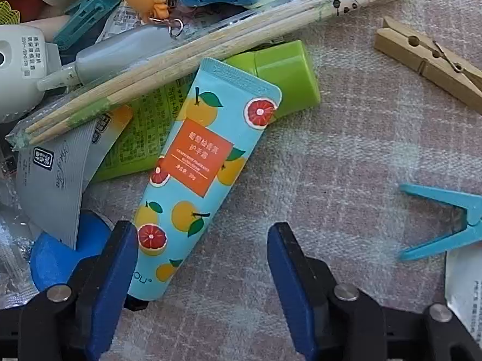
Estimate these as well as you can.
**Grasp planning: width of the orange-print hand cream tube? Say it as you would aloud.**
three centimetres

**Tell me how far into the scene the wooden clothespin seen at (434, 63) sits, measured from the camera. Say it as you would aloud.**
eleven centimetres

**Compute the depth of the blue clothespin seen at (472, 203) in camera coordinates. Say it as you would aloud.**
nine centimetres

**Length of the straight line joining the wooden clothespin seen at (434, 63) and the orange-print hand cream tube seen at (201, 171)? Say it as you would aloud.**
ten centimetres

